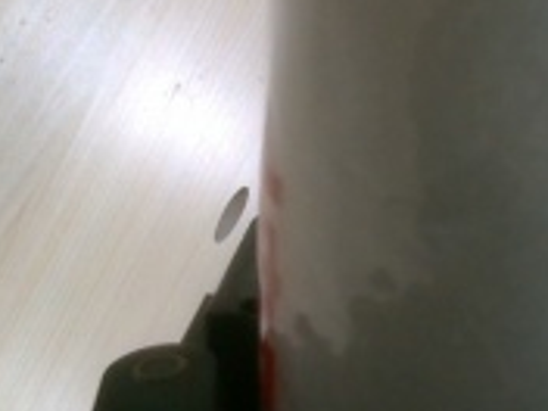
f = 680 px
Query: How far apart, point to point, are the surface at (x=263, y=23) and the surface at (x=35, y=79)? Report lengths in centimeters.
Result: 19.0 cm
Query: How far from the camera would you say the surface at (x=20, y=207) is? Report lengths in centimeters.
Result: 29.2 cm
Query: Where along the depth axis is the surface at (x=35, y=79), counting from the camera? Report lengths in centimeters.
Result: 26.0 cm
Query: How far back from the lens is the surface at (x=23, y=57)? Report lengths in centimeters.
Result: 24.8 cm
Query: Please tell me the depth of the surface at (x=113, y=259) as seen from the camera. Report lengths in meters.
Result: 0.393 m
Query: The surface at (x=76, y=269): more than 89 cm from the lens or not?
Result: no
